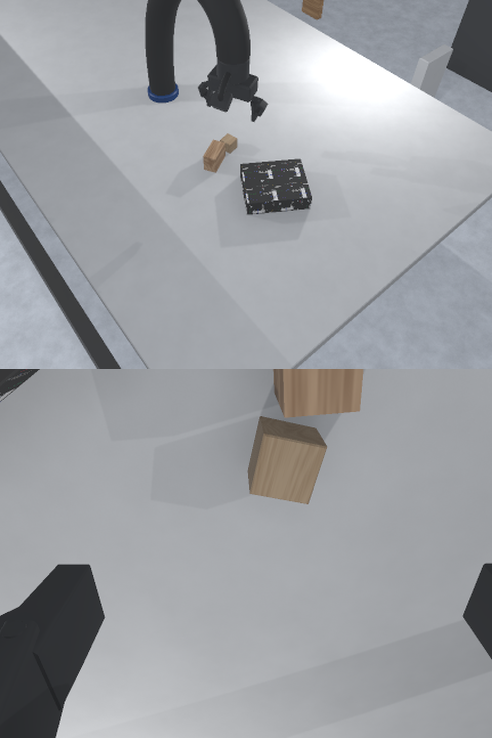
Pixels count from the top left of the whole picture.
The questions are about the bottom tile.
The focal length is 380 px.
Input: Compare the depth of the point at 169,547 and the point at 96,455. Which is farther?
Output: Probably the point at 169,547.
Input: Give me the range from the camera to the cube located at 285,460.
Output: Estimated at 7.5 inches.
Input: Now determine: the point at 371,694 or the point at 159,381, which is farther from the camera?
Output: It would be the point at 371,694.
